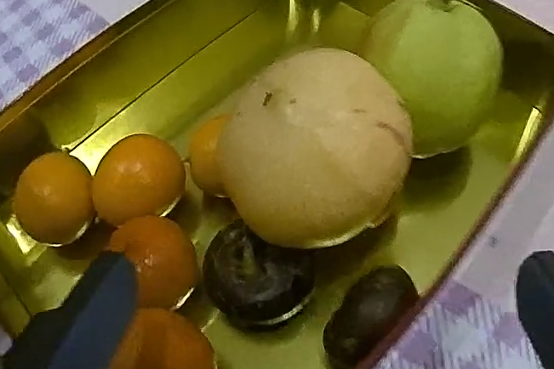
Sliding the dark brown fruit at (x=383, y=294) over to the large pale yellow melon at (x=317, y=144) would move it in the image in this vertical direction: up.
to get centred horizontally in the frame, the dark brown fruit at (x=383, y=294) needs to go left.
